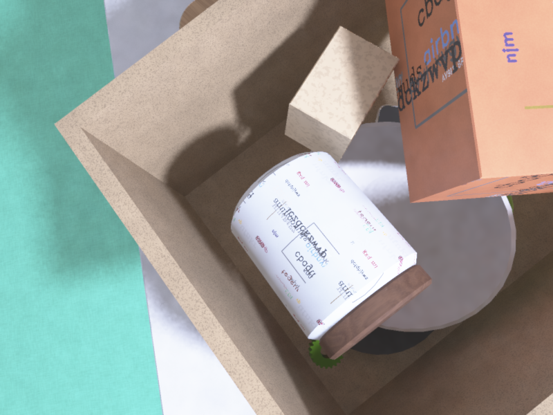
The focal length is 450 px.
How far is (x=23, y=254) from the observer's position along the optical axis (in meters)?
1.287

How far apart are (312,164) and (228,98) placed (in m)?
0.119

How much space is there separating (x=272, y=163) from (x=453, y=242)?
7.87 inches

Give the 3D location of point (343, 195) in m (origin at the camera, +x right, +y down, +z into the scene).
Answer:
(0.042, -0.008, 0.279)

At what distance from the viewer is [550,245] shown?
443 millimetres

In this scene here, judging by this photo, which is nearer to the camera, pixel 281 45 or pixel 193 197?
pixel 281 45

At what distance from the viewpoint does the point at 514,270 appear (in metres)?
0.442

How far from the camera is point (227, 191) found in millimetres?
483

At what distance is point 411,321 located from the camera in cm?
39.6

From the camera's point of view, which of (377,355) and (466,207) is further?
(377,355)

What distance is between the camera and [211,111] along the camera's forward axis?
1.207 ft

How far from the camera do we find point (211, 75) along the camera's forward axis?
1.056ft

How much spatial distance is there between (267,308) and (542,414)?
0.275 m

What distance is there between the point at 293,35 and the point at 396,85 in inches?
3.74

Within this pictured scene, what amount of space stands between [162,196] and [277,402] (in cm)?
19.2

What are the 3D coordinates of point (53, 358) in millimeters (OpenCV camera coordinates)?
(-609, 413, 1226)

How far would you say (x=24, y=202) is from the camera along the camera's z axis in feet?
4.312

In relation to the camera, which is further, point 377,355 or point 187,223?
point 377,355

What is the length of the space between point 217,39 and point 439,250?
0.852 feet

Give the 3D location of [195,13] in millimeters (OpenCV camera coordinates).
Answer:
(-74, -179, 415)

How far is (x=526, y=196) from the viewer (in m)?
0.453

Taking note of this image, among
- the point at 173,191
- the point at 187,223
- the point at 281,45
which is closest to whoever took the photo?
the point at 281,45

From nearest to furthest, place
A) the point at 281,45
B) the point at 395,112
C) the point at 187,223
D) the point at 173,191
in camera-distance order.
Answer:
the point at 281,45
the point at 187,223
the point at 173,191
the point at 395,112
